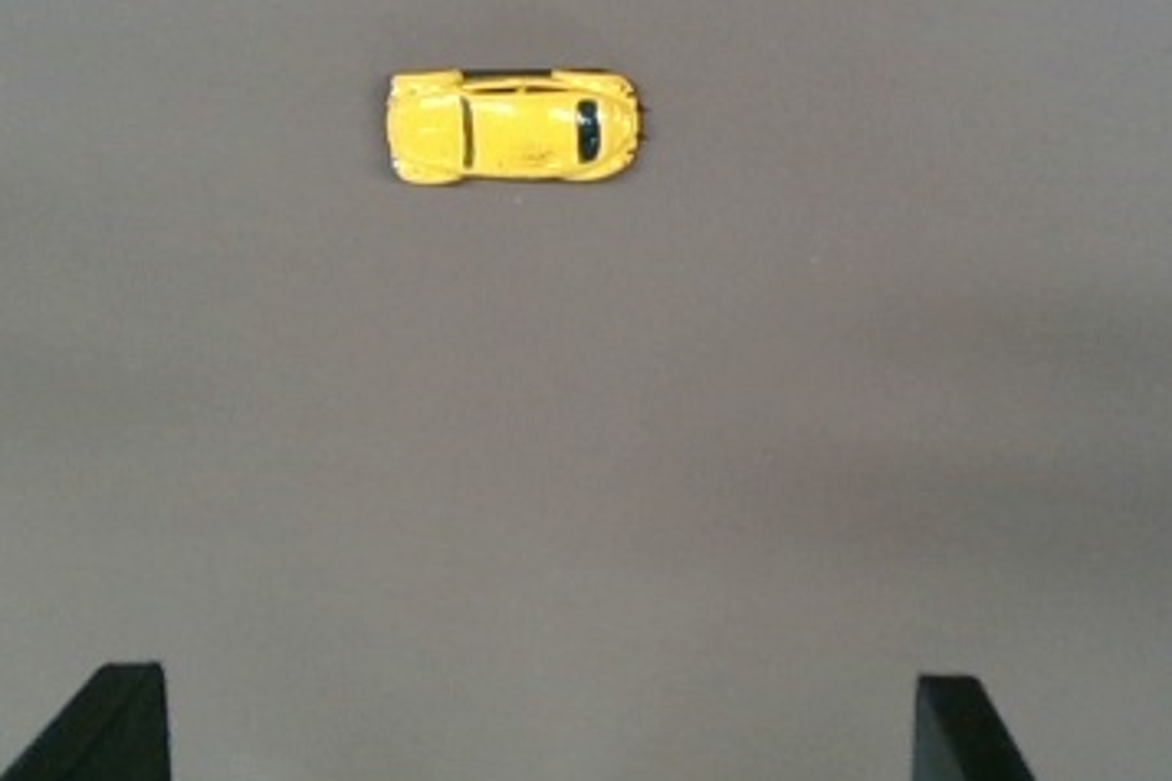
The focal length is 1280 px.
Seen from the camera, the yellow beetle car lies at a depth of 51.9 cm.
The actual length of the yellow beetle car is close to 10.4 cm.
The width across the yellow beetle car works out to 4.4 cm.
